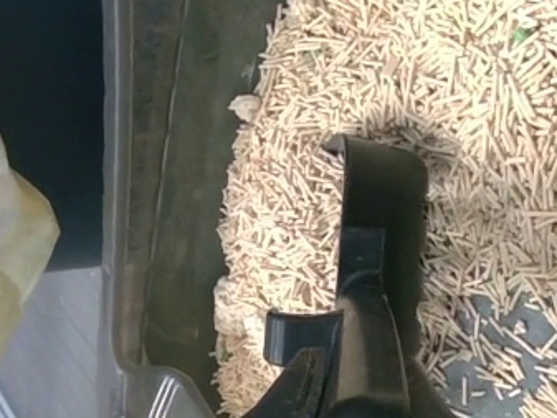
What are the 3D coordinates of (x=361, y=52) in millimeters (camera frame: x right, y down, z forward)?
(29, -53, 246)

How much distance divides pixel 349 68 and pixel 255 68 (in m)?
0.040

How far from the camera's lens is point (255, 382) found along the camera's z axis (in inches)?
12.40

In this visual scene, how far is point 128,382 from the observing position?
27.3cm

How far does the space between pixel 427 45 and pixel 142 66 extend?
87mm

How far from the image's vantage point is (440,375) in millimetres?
228

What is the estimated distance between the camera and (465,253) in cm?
21.6

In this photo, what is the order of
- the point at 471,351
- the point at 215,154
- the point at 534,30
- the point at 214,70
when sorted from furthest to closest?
the point at 215,154 → the point at 214,70 → the point at 471,351 → the point at 534,30

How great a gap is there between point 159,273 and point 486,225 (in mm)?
128

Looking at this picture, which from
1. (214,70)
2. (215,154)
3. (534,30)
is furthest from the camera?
(215,154)

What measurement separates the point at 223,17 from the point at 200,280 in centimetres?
10.8

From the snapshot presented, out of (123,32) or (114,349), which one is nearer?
(123,32)

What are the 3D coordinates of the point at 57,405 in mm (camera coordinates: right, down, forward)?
(-176, 160, 590)

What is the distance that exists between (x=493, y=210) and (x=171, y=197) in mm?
117

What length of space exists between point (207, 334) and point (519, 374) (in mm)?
158

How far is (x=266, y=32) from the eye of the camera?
26.6 centimetres

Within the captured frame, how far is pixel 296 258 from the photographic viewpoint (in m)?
0.287

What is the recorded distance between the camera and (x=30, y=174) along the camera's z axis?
0.275 m

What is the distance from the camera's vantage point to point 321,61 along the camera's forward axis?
0.259 meters

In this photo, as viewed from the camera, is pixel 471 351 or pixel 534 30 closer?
pixel 534 30

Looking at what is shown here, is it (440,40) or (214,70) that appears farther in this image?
(214,70)

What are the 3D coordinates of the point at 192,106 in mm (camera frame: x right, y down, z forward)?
(-28, -34, 254)

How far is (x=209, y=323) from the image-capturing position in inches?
12.69
